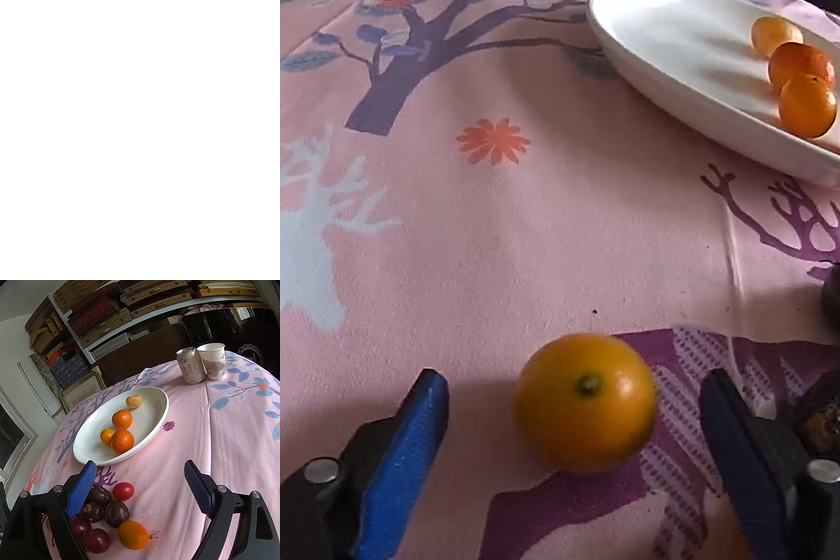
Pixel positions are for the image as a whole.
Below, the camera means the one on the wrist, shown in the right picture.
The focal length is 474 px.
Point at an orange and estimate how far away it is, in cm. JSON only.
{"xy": [586, 403], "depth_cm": 10.4}
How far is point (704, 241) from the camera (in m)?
0.19
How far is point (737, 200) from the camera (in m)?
0.21
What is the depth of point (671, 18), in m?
0.33
